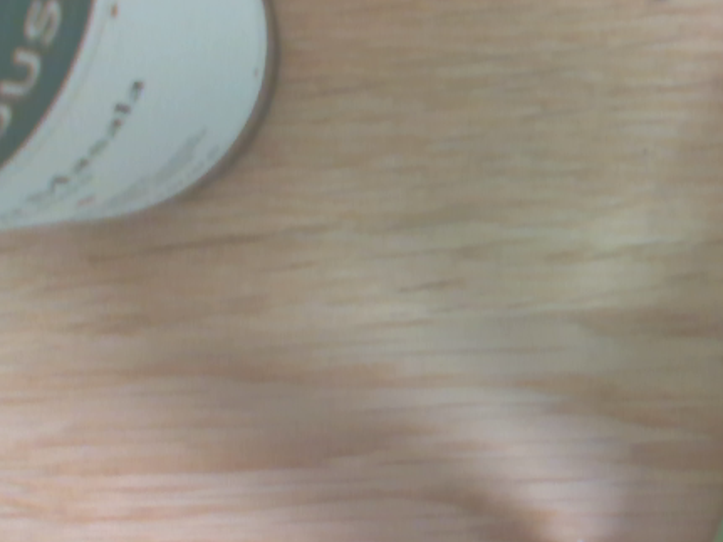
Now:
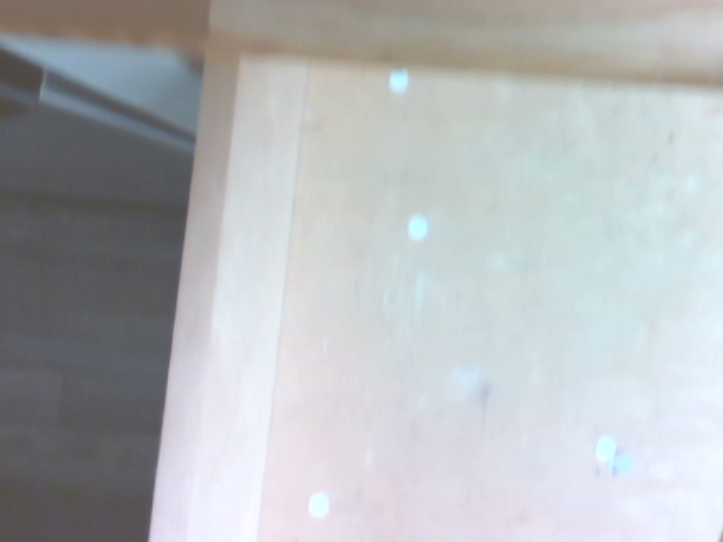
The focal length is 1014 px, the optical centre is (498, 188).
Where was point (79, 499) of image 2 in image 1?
out of view
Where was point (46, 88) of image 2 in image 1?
out of view
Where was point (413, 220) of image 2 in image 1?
out of view
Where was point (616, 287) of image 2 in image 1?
out of view
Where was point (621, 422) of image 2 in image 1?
out of view
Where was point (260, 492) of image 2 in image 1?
out of view
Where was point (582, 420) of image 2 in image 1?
out of view
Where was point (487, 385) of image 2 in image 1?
out of view
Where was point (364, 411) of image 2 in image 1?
out of view
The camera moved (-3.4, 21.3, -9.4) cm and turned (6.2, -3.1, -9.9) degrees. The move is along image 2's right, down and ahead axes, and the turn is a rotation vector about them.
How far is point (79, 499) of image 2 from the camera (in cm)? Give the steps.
In image 1: out of view, so can't triangulate
Estimated depth ≈ 115.7 cm
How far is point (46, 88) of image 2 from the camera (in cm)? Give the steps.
In image 1: out of view, so can't triangulate
Estimated depth ≈ 40.6 cm
